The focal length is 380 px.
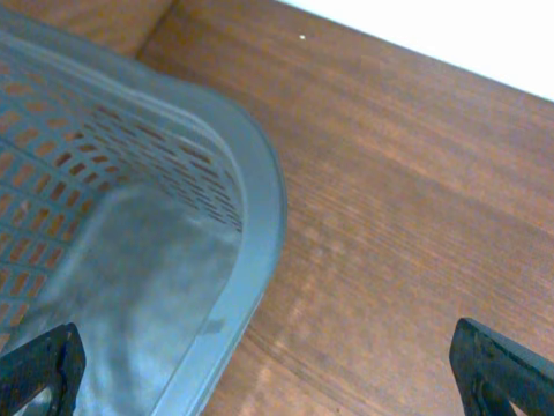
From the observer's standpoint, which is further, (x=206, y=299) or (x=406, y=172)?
(x=406, y=172)

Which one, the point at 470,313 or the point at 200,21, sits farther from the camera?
the point at 200,21

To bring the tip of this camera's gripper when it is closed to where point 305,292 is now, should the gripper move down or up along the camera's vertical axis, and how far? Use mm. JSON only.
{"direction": "down", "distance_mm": 62}

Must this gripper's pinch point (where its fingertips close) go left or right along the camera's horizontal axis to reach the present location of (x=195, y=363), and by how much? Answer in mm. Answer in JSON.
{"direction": "left", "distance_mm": 30}

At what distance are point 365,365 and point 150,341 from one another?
9.20 inches

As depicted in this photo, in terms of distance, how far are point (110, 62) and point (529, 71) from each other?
448 millimetres

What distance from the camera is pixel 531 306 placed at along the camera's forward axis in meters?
0.390

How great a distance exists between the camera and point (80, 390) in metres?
0.405

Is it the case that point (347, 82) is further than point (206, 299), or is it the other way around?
point (347, 82)

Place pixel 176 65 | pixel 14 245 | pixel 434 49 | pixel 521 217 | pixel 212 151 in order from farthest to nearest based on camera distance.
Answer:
pixel 176 65, pixel 434 49, pixel 521 217, pixel 14 245, pixel 212 151

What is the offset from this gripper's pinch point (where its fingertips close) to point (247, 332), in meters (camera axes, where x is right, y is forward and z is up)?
(-0.031, 0.328, -0.106)

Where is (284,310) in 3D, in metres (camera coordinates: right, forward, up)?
(0.008, 0.424, -0.116)

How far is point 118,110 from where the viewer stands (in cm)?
21.6

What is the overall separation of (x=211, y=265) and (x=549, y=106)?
0.435m

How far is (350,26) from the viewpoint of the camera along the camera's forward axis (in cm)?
51.1

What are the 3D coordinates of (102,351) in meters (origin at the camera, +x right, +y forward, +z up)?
(-0.196, 0.412, -0.161)

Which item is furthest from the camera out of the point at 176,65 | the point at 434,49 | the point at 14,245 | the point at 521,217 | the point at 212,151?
the point at 176,65

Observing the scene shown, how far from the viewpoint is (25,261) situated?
396 millimetres

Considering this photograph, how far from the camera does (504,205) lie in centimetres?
42.1

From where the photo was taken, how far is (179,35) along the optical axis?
55.0 cm

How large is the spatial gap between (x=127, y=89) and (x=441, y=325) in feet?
1.228

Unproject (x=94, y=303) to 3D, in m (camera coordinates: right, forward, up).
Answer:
(-0.212, 0.428, -0.110)

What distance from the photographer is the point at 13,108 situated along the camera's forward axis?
0.295 meters

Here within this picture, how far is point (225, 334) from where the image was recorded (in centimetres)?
14.9

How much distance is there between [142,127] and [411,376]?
353 millimetres

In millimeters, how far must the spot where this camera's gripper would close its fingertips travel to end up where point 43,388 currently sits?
51

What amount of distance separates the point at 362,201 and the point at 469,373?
1.200ft
